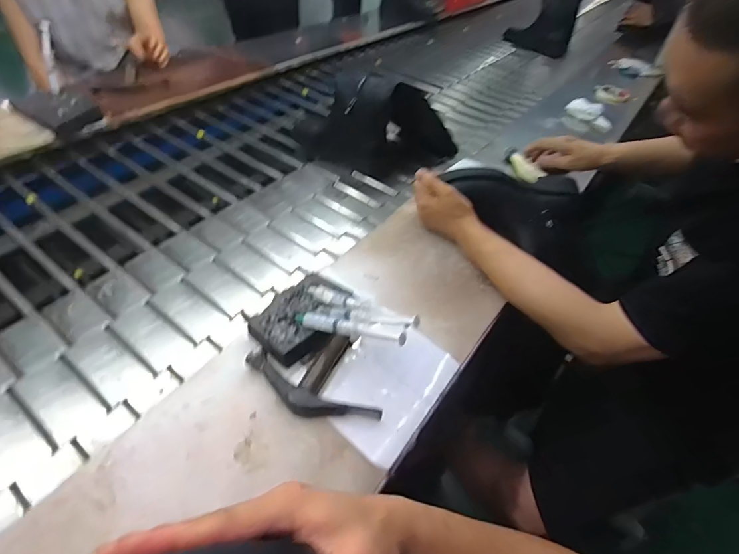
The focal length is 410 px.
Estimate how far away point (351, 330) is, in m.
0.474
